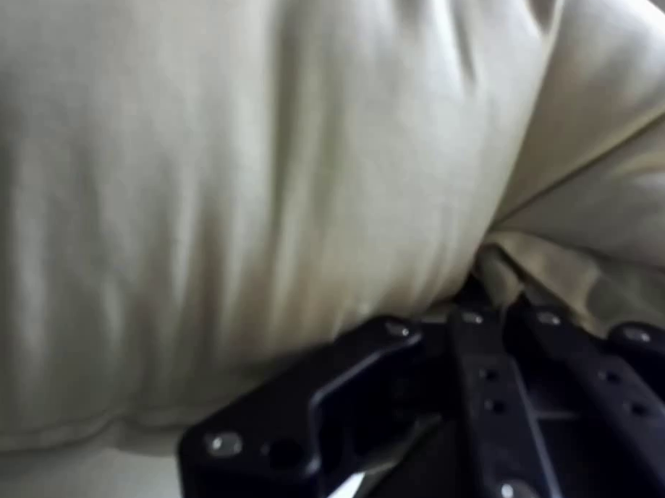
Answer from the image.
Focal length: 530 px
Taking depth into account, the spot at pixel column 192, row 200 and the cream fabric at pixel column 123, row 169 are 0.5 inches apart.
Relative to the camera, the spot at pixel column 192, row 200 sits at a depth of 3.7 inches.
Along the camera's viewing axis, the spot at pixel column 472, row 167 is 4.7 inches out.
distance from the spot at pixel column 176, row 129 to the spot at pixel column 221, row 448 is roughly 2.1 inches
